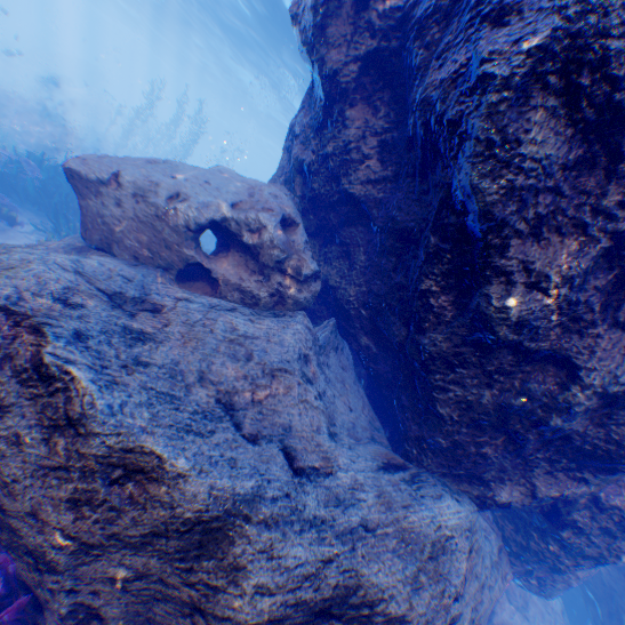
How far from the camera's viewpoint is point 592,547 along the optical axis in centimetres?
529

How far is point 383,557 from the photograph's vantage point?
3.55m

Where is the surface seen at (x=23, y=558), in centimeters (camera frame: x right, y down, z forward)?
(-246, 209, 312)

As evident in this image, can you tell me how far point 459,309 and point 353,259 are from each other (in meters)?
2.25

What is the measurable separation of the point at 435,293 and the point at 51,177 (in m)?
13.8

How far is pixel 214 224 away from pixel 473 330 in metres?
3.74

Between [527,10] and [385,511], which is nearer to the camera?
[527,10]

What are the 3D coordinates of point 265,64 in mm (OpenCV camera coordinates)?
(-3268, -17292, 25383)

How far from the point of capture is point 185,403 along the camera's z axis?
3.45 meters

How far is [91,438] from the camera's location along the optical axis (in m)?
2.91

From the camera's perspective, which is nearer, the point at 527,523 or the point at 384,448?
the point at 384,448

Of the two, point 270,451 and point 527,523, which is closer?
point 270,451

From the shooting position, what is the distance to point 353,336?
5.73m

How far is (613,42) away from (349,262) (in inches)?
146

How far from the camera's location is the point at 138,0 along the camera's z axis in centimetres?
3286

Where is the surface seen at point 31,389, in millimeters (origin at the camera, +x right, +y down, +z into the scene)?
(-2254, 615, 2933)

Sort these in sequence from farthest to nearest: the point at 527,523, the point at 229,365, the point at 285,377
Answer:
the point at 527,523, the point at 285,377, the point at 229,365

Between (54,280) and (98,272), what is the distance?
2.31ft

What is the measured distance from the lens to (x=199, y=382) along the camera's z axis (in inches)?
150

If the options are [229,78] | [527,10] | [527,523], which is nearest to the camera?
[527,10]

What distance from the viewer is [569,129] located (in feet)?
8.23

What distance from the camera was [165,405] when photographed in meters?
3.28

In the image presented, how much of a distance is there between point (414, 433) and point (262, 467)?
2267 mm
